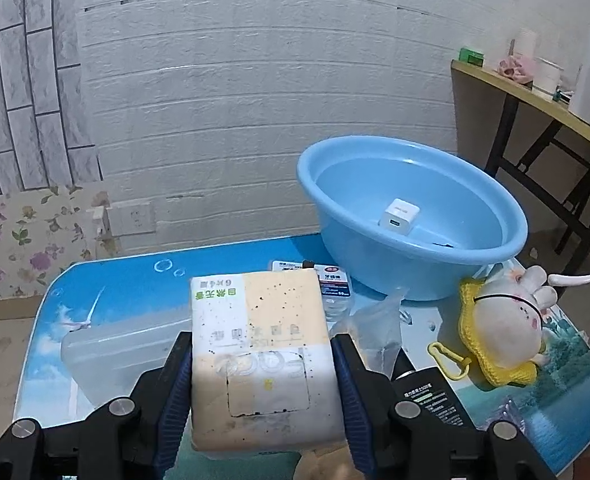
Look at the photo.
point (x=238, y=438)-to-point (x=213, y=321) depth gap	2.3 centimetres.
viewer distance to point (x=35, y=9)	42.4 centimetres.
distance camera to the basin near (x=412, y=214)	42.0 centimetres.
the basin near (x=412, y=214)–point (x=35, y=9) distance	79.2 centimetres.
